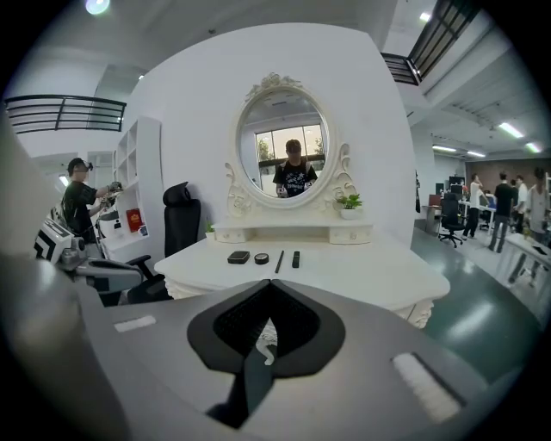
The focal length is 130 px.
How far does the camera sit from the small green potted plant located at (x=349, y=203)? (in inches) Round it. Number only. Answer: 19
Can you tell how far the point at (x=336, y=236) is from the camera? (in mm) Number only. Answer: 479
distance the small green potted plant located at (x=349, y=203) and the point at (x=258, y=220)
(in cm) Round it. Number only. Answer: 43
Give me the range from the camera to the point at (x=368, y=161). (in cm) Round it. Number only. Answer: 47
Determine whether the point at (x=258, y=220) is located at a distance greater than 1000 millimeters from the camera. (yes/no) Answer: No.
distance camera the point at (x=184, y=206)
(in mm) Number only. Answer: 834
